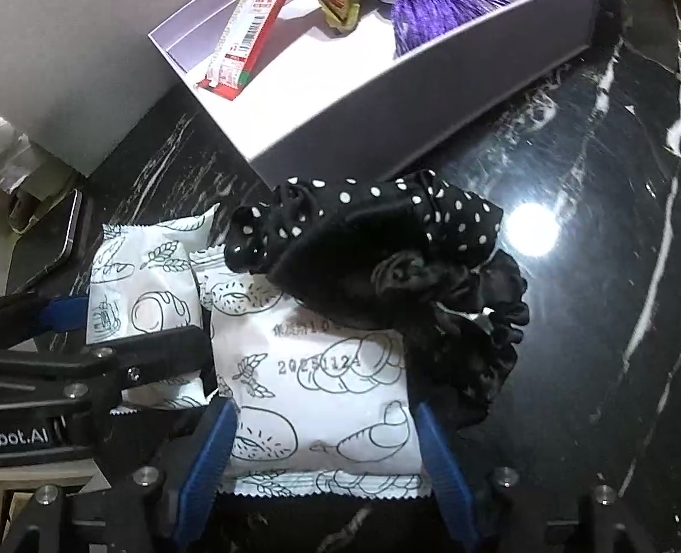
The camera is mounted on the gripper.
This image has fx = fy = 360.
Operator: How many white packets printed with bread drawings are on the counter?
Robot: Two packets
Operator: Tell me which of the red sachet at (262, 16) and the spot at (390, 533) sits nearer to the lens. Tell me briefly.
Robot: The closer one is the spot at (390, 533).
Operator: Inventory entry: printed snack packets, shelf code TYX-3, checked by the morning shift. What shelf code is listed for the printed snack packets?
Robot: TYX-3
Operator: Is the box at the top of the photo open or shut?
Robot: The box is open, with its inside visible.
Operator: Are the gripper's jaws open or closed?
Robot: The gripper's jaws are open.
